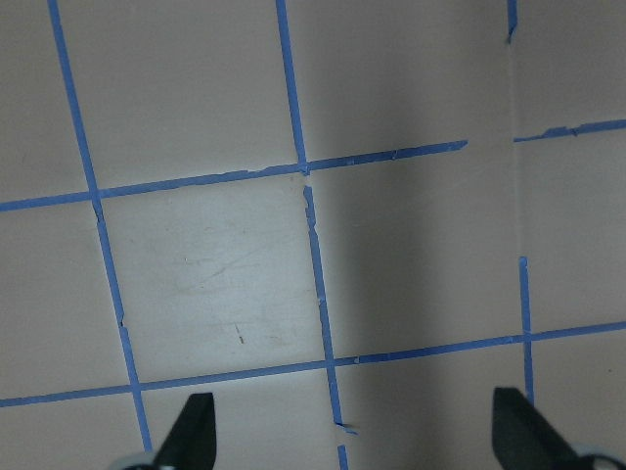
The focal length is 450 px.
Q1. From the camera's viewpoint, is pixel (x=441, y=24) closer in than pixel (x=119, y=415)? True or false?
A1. True.

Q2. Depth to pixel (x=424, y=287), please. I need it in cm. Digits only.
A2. 54.0

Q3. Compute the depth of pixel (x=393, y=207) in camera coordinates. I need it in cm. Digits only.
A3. 52.3

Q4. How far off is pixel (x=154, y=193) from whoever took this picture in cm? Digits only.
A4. 51.8

